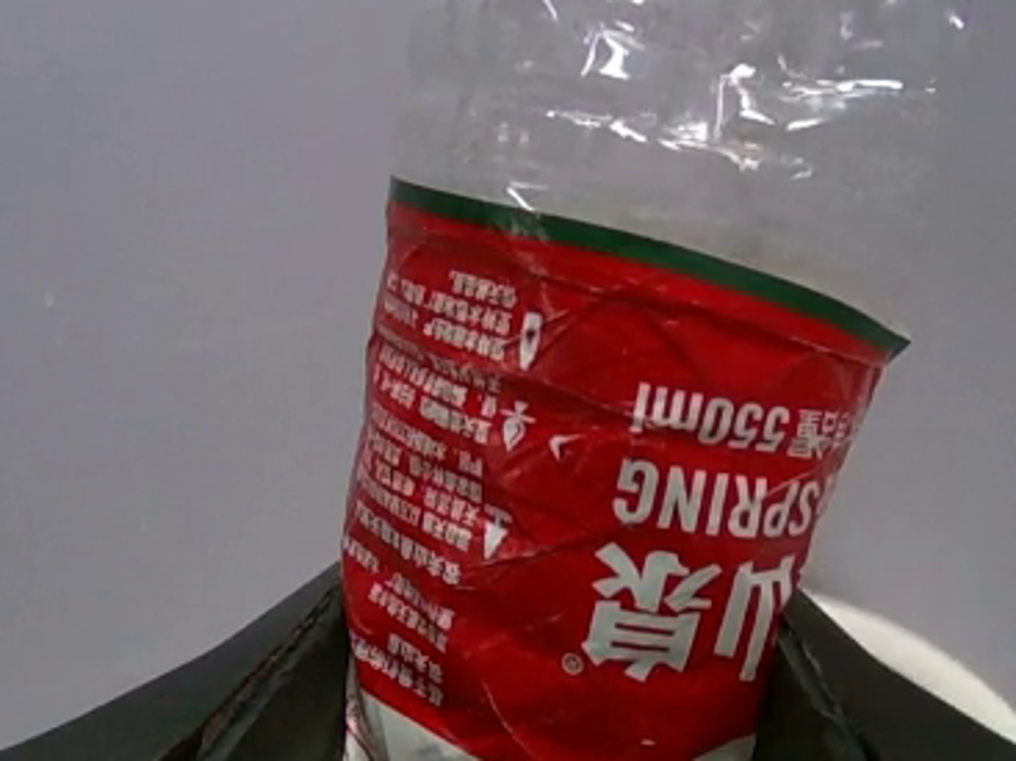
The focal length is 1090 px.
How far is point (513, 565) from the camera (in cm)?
11.1
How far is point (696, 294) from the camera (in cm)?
10.3
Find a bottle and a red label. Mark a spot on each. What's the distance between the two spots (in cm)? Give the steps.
Bottle: pixel (715, 369), depth ≈ 10.5 cm
Red label: pixel (610, 430), depth ≈ 10.6 cm
Offset across the image ≈ 1.2 cm
Depth offset = 10.6 - 10.5 = 0.1 cm
Total distance = sqrt(offset across the image^2 + depth offset^2) = sqrt(1.2^2 + 0.1^2) = 1.2 cm
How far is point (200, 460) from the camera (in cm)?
62.6
